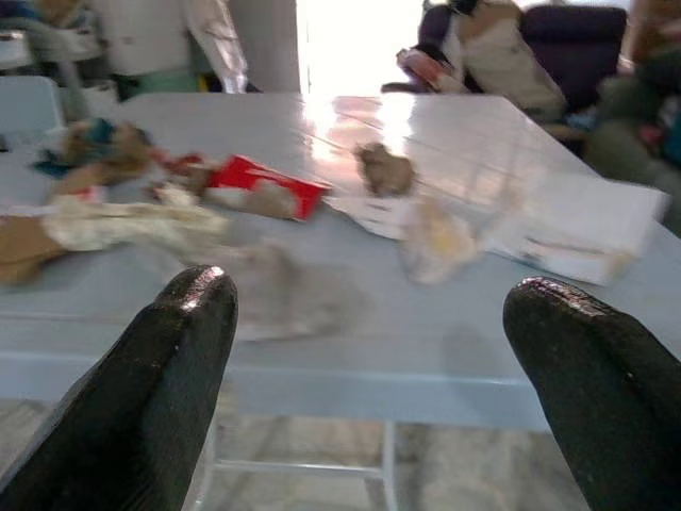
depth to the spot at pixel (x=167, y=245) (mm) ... 326
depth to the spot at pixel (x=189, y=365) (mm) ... 72
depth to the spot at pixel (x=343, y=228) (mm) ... 393
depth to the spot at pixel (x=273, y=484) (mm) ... 903
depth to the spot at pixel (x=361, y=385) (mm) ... 255
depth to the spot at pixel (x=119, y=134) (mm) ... 472
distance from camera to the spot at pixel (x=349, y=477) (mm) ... 856
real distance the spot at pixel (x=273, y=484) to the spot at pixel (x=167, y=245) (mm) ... 759
